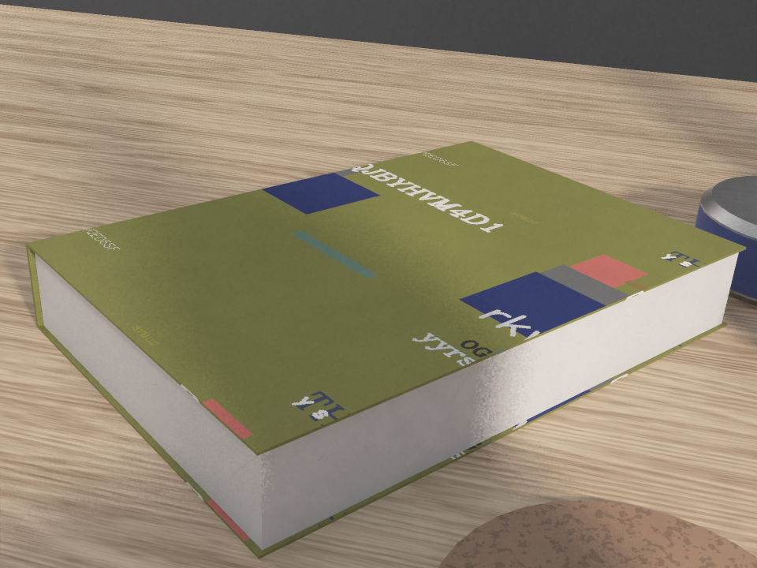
The distance separating the point at (573, 305) and the book near (368, 323) is roughly 7.2 centimetres.
The point at (573, 305) lies at roughly 32.0 centimetres from the camera.
In the depth comparison of the book near (368, 323) and the point at (646, 202), the closer one is the book near (368, 323).
From the camera's viewpoint, the closer of the point at (609, 530) and the point at (717, 323) is the point at (609, 530).
The distance between the camera and the point at (322, 461) comes out to 25.9 centimetres.
Along the camera's viewing axis, the point at (464, 345) is 29.2 centimetres out.
